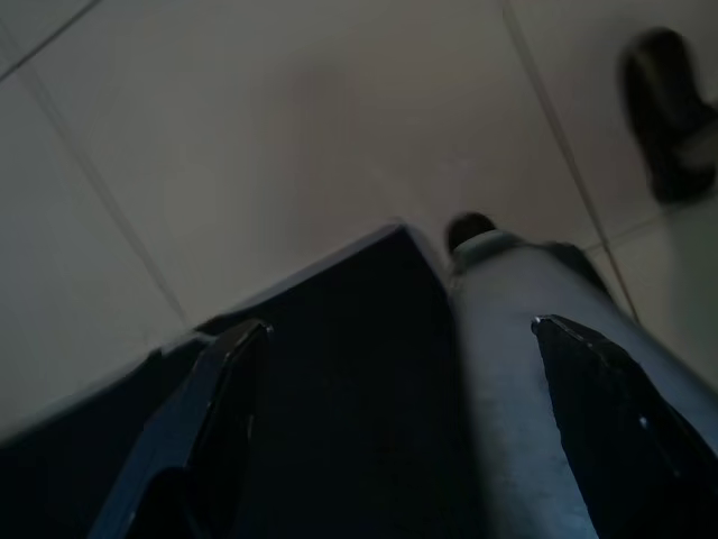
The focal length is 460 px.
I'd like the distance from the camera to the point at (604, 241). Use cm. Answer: It's 59.9 centimetres away.
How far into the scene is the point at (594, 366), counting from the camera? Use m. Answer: The depth is 0.085 metres.
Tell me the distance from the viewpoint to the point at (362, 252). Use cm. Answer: It's roughly 63.0 centimetres from the lens.
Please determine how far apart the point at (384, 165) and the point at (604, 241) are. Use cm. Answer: They're about 30.6 centimetres apart.
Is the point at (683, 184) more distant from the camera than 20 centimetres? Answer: yes
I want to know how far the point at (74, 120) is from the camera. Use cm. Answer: The camera is 63.8 centimetres from the point at (74, 120).
